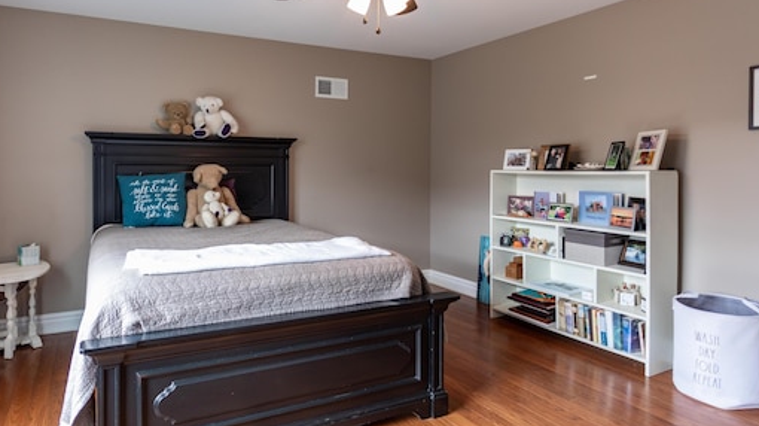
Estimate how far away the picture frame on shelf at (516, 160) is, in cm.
381.8
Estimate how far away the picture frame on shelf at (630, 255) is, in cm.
305.3
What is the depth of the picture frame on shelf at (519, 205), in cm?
374.8
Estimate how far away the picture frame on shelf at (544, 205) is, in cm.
368.2
